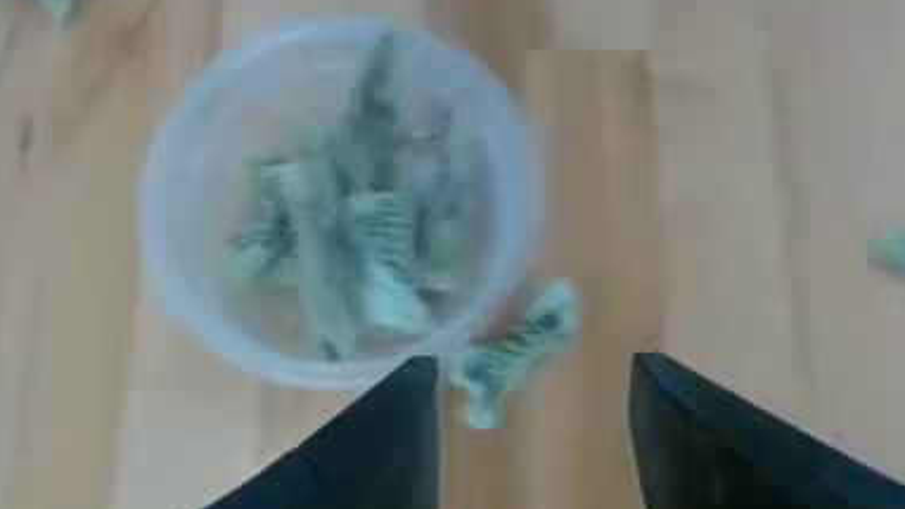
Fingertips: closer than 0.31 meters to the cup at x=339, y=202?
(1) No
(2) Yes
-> 2
